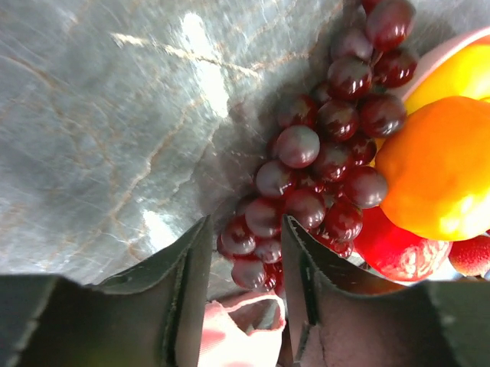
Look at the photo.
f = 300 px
<question>Which way should the camera pan to push the orange at 434,164 out of the frame as quickly as possible: left or right?</question>
<answer>left</answer>
<question>Sorting by position in the frame with the highest in the image listed first, which of the red apple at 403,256 or the orange at 434,164 comes first?</question>
<answer>the orange</answer>
<question>Where should a text box go to avoid covering the red apple, left or right?</question>
<answer>left</answer>
<question>If the red apple were perfectly sharp in this shot, would any blur on the orange at 434,164 come from it being in front of the focus or behind the focus?</question>
<answer>in front of the focus</answer>
<question>If a grayscale depth render shows close things white and distant things black, which would be blacker, the red apple or the orange at 434,164?</question>
<answer>the red apple</answer>
